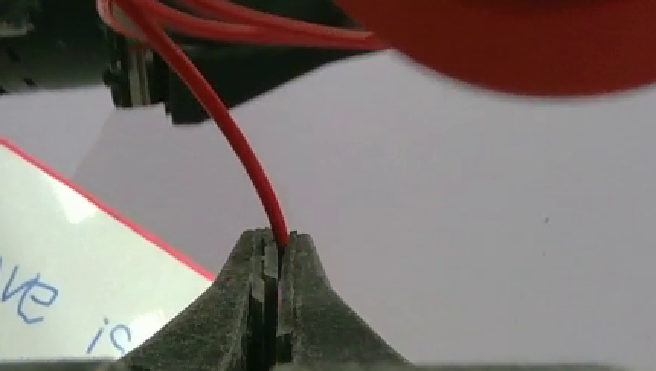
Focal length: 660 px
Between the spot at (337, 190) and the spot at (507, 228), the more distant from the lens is the spot at (337, 190).
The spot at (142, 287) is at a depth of 65 cm.
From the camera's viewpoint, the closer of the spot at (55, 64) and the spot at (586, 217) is the spot at (55, 64).
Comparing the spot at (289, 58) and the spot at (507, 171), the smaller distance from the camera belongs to the spot at (289, 58).
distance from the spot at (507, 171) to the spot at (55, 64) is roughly 48 cm
